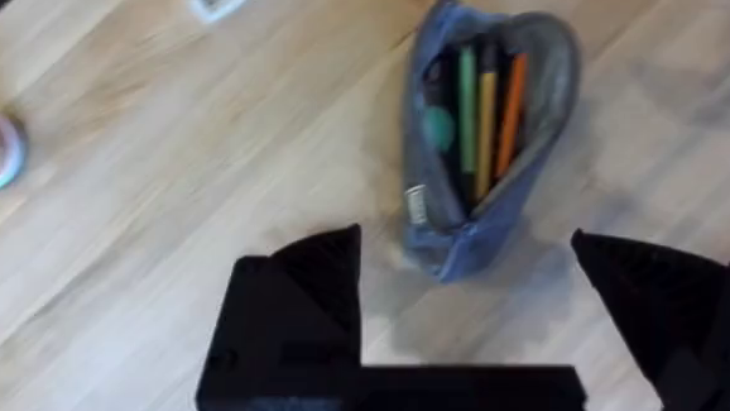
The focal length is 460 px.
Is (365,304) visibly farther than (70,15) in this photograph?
No

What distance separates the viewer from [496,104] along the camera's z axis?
15.24 inches

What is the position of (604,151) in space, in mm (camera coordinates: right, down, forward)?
(209, -47, 402)

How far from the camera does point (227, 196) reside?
427 mm

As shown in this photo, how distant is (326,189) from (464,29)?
182 mm

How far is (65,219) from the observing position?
17.38 inches

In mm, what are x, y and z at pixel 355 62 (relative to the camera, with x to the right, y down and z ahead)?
(-9, -133, 429)

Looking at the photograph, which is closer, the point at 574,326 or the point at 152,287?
the point at 574,326

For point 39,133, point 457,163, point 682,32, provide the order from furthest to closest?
point 39,133, point 682,32, point 457,163

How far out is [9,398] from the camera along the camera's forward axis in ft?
1.417

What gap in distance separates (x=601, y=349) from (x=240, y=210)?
1.102 feet

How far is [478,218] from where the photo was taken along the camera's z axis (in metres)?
0.333

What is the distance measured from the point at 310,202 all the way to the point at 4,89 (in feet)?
1.098

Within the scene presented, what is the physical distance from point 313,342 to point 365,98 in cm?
32.8

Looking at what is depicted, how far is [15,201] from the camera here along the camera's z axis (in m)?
0.449

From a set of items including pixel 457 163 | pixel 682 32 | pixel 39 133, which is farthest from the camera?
pixel 39 133

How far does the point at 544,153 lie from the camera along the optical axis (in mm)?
336

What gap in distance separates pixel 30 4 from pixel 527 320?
570 mm

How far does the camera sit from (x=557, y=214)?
1.313 feet

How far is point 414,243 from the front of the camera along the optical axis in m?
0.377

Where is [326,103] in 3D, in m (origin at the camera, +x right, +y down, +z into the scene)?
(-0.036, -0.095, 0.427)

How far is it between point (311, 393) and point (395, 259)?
302 millimetres

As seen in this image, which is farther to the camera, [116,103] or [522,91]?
[116,103]
